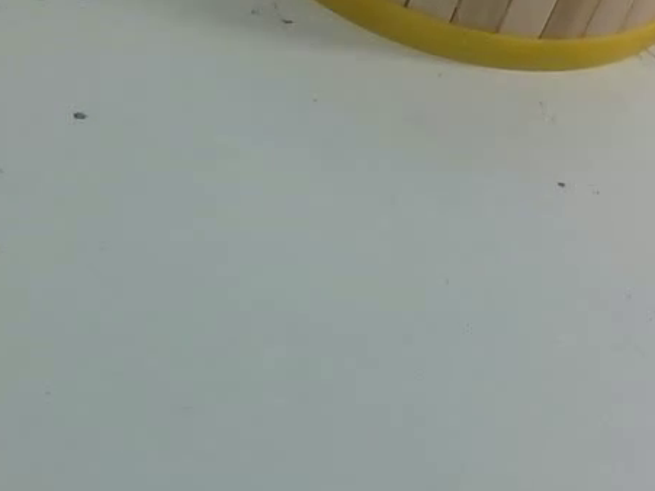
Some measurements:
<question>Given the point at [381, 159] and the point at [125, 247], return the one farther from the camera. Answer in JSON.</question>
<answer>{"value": "point at [381, 159]"}</answer>
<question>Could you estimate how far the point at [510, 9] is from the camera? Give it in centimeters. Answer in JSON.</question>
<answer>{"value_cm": 51.6}</answer>
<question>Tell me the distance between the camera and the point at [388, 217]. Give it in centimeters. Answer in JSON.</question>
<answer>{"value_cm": 45.6}</answer>
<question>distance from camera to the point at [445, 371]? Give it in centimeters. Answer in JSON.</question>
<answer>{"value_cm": 41.4}</answer>
